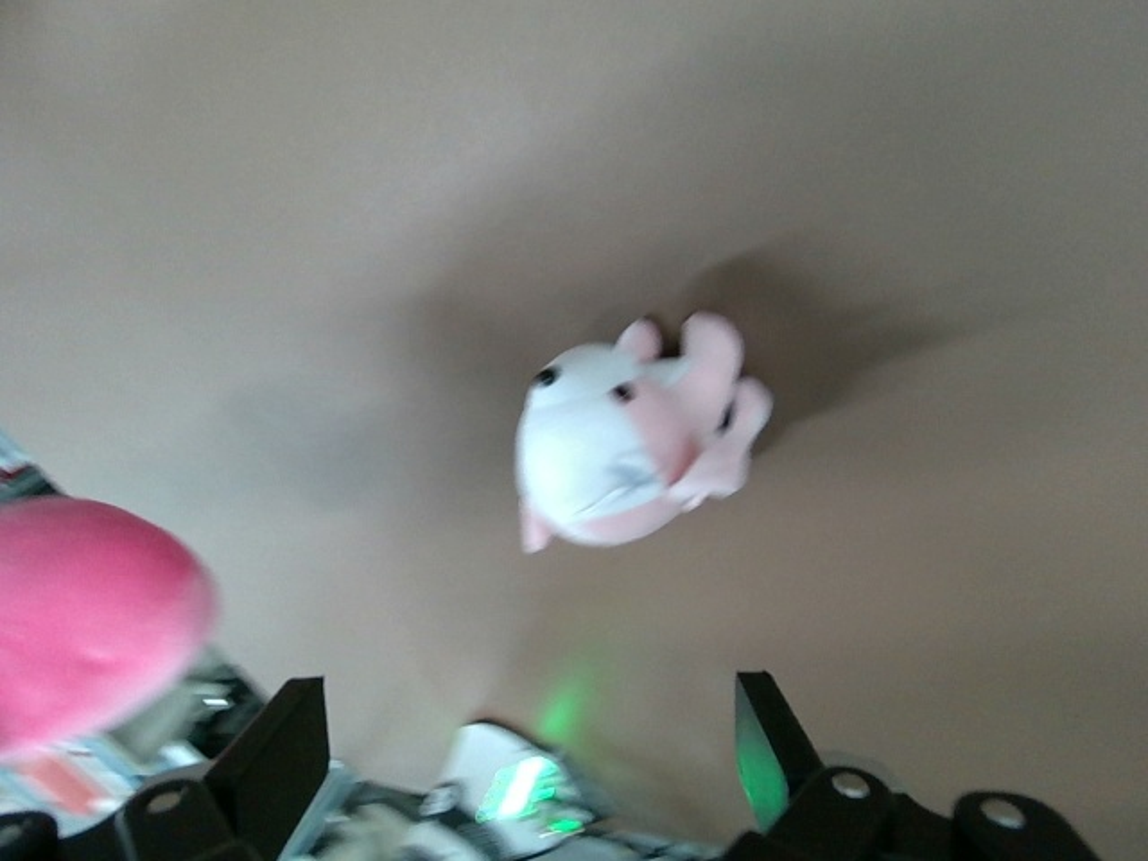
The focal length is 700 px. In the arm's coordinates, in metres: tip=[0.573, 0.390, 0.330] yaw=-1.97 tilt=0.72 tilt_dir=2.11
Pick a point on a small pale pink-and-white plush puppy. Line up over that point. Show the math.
Small pale pink-and-white plush puppy: at (635, 434)
Spot straight below the gripper: (819, 211)
Gap right in the picture ≈ -0.049 m
Gap up in the picture ≈ -0.078 m
Picture right, in the arm's axes = (cos(yaw), sin(yaw)) = (cos(-1.97), sin(-1.97)) = (-0.389, -0.921)
Picture up, in the arm's axes = (-sin(yaw), cos(yaw)) = (0.921, -0.389)
Move = gap right × picture right + gap up × picture up = -0.049 × (-0.389, -0.921) + (-0.078) × (0.921, -0.389) = (-0.053, 0.075) m
Goal = tip + move = (0.573, 0.390) + (-0.053, 0.075) = (0.520, 0.465) m
Distance to move = √((-0.053)² + 0.075²) = 0.092 m
Already lined up (within 0.02 m)? 0.092 ≥ 0.02, so no
